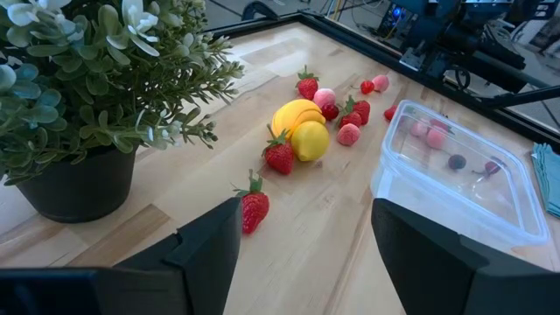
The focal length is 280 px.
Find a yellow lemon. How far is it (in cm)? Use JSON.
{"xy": [306, 131], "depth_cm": 29.9}
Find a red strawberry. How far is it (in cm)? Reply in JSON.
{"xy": [308, 86], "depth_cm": 40.0}
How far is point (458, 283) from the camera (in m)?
0.062
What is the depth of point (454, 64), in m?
0.654
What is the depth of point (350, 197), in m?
0.275
